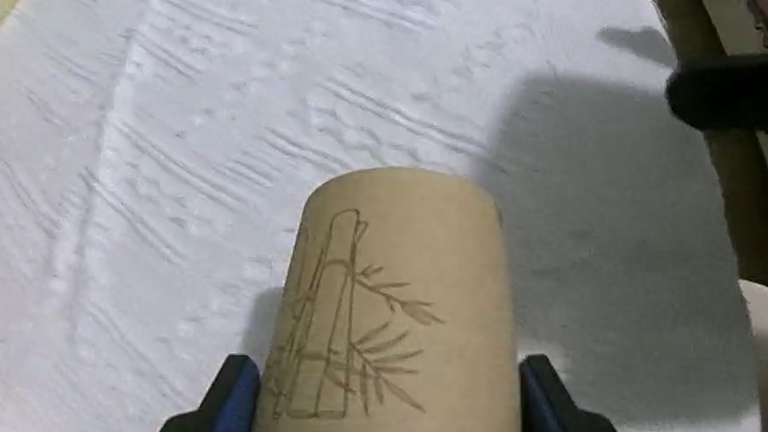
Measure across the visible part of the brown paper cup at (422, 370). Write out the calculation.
Real size: about 5.2 cm
Edges: (266, 359), (518, 378)
Apparent size = sqrt((518 - 266)^2 + (378 - 359)^2) = 253 px
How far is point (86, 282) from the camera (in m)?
0.203
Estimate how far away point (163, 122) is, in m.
0.226
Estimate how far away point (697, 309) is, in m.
0.145
